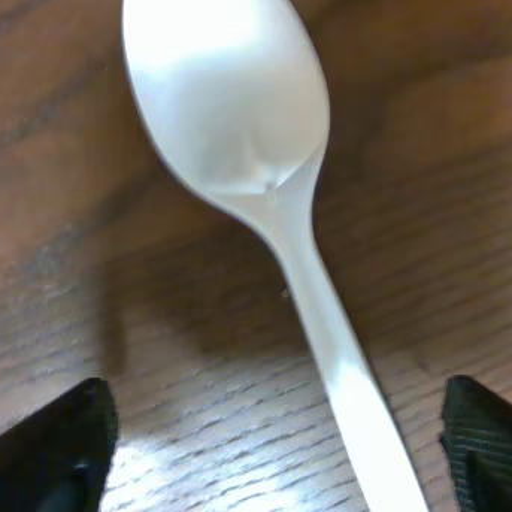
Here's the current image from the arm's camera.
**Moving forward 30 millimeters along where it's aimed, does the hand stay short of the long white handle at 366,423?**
no

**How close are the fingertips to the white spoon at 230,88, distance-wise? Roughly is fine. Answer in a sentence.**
The white spoon at 230,88 sits 7 centimeters from the gripper's fingertips.

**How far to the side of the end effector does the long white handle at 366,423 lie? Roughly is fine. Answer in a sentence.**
The left-right offset of the long white handle at 366,423 with respect to the end effector is 2 centimeters right.

